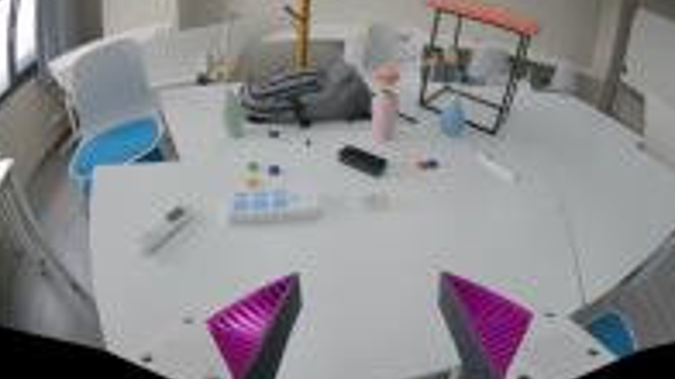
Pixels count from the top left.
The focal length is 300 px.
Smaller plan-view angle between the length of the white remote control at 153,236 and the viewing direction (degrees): 30°
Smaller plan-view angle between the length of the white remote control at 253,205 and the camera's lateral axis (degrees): 5°
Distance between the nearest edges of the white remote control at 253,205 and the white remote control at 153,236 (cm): 9 centimetres
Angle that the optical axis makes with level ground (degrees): 40°
